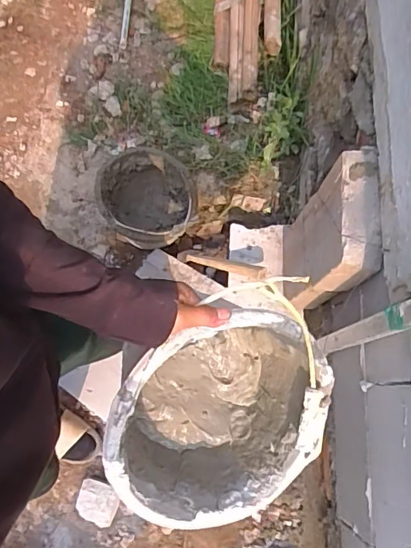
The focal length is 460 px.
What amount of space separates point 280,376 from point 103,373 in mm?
554

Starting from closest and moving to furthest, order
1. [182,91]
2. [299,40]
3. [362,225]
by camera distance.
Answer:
1. [362,225]
2. [299,40]
3. [182,91]

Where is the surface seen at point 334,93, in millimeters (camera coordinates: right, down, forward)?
(287, -401, 1030)

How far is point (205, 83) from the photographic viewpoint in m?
1.51

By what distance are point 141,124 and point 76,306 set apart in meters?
1.23

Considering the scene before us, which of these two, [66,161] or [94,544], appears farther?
[66,161]

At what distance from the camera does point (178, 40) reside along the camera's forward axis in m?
1.67

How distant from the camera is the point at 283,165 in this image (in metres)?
1.36

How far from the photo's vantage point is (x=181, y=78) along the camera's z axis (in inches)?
60.64

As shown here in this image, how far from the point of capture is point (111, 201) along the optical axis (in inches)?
50.80

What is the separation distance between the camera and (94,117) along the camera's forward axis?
5.184 ft

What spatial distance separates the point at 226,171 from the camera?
139.6 cm

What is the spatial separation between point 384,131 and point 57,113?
47.30 inches

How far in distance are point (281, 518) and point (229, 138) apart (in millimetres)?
1076

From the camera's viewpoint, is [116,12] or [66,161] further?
[116,12]

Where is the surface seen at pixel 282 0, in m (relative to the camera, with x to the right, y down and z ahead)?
(0.242, -0.868, 1.461)

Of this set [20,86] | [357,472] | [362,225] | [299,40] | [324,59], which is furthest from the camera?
[20,86]

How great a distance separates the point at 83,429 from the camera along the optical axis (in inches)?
48.05

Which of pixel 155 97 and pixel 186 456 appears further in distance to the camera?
pixel 155 97

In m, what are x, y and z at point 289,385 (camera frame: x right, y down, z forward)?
(0.110, 0.146, 0.610)

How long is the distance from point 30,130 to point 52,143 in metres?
0.10

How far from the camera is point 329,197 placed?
865mm

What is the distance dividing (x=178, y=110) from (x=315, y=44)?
49.7cm
